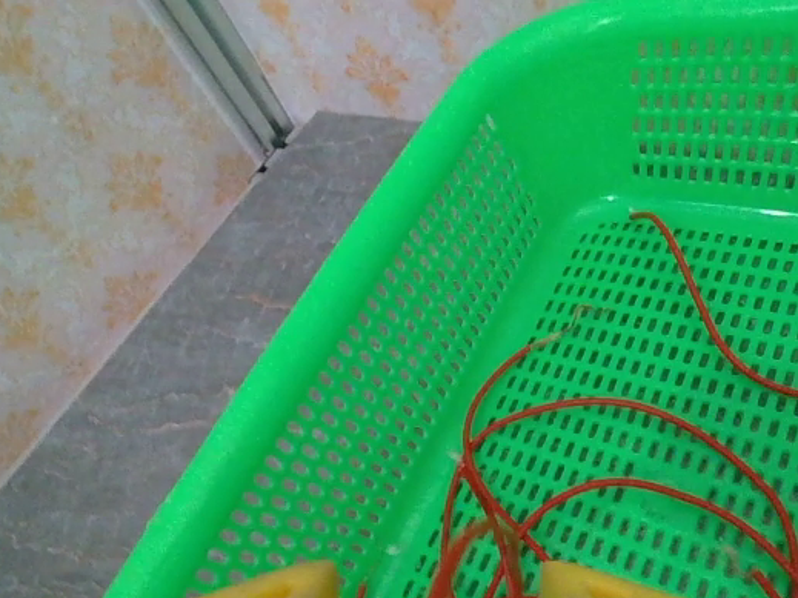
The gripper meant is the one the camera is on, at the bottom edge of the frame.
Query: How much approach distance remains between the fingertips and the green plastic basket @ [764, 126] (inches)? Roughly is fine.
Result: 9
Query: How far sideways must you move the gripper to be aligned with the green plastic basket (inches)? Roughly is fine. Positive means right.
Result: 6
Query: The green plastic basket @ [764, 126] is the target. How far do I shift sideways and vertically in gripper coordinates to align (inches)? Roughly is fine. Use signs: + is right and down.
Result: 6, -2
